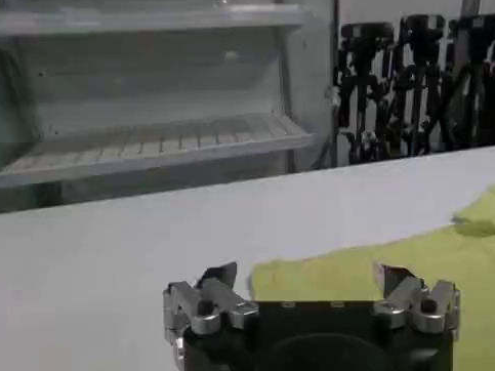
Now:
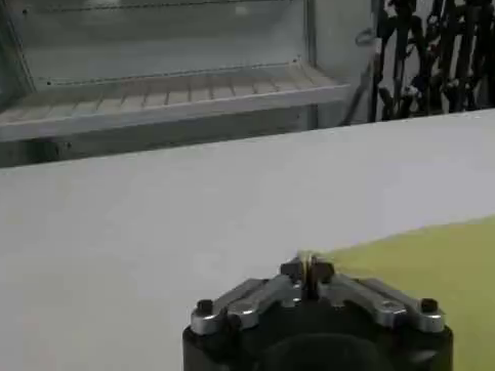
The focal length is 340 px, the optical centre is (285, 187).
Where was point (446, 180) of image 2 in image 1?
[359, 212]
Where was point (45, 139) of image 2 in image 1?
[53, 182]
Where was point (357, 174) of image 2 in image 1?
[299, 209]
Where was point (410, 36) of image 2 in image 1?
[369, 91]
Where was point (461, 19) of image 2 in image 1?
[412, 77]
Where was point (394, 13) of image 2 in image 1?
[354, 73]
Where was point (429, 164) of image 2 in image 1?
[352, 201]
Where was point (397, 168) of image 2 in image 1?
[328, 204]
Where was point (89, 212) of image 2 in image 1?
[111, 238]
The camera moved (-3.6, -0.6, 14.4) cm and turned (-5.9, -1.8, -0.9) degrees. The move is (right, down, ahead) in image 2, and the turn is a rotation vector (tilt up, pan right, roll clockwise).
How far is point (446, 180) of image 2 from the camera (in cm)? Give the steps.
In image 1: (359, 212)
Lens distortion: small
Corrected for the turn = (359, 212) rotated by (5.9, 1.8, 0.9) degrees = (370, 178)
Disparity in x = 370 - 446 = -76 px
Pixels from centre = 370 - 285 = 85 px
Depth = (focal length * move right - pixels from centre * move ahead) / disparity = (340 * (-3.6) - 85 * 14.4) / (-76) = (-1224 - 1224) / (-76) = -2448 / (-76) = 32.2 cm
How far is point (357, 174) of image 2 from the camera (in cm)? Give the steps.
In image 1: (299, 209)
Lens distortion: small
Corrected for the turn = (299, 209) rotated by (5.9, 1.8, 0.9) degrees = (310, 174)
Disparity in x = 310 - 357 = -47 px
Pixels from centre = 310 - 285 = 25 px
Depth = (focal length * move right - pixels from centre * move ahead) / disparity = (340 * (-3.6) - 25 * 14.4) / (-47) = (-1224 - 360) / (-47) = -1584 / (-47) = 33.7 cm
